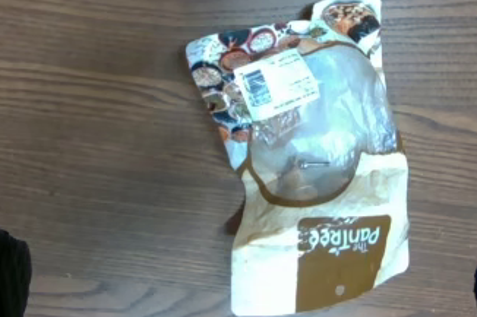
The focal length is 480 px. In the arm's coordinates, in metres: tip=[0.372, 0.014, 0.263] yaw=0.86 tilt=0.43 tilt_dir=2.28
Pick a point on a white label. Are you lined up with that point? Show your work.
White label: pixel (278, 83)
Where the gripper would land: (226, 128)
Error right in the picture ≈ 0.035 m
Error up in the picture ≈ 0.031 m
Picture right, in the arm's axes = (cos(yaw), sin(yaw)) = (cos(0.86), sin(0.86)) = (0.652, 0.758)
Picture up, in the arm's axes = (-sin(yaw), cos(yaw)) = (-0.758, 0.652)
Move = error right × picture right + error up × picture up = 0.035 × (0.652, 0.758) + 0.031 × (-0.758, 0.652) = (-0.001, 0.047) m
Target = tip + move = (0.372, 0.014) + (-0.001, 0.047) = (0.371, 0.061) m
Distance to move = √((-0.001)² + 0.047²) = 0.047 m
Lined up (within 0.02 m)? 0.047 ≥ 0.02, so no
